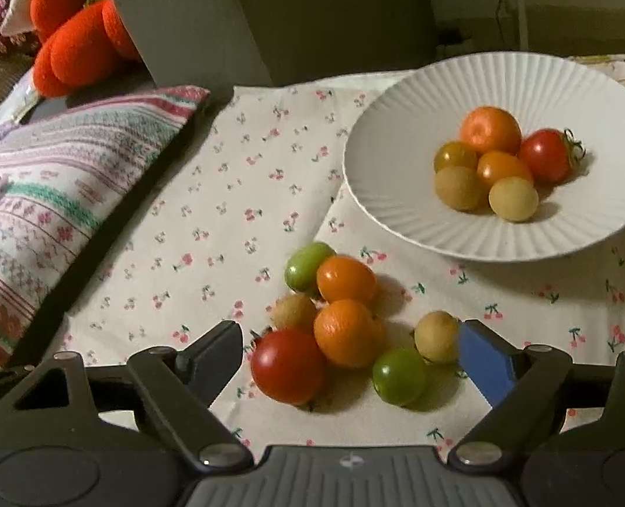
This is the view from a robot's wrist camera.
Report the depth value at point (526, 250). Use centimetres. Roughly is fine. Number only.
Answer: 19
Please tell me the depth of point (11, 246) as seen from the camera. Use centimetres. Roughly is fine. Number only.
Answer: 33
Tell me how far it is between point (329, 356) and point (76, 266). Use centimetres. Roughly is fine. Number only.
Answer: 26
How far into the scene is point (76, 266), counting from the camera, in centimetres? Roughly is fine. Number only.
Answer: 35
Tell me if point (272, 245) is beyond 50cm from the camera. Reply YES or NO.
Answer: NO
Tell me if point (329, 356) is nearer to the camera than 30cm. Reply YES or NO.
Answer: YES
